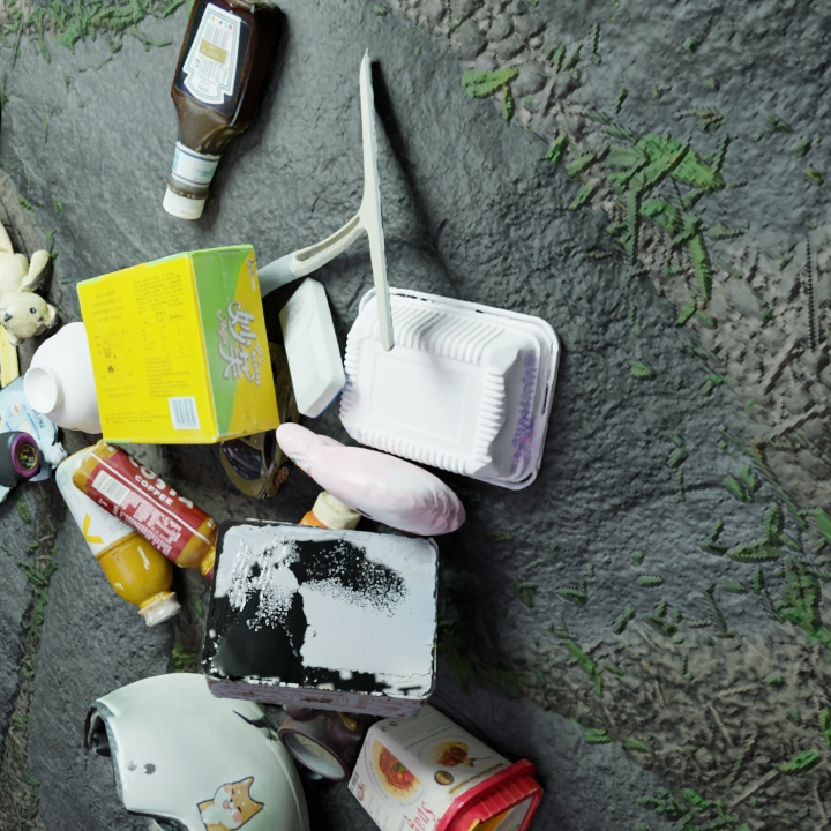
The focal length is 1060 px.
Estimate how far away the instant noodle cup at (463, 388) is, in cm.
82.2
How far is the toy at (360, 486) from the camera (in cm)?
84.8
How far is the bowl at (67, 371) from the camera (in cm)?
108.4
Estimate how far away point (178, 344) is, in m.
0.903
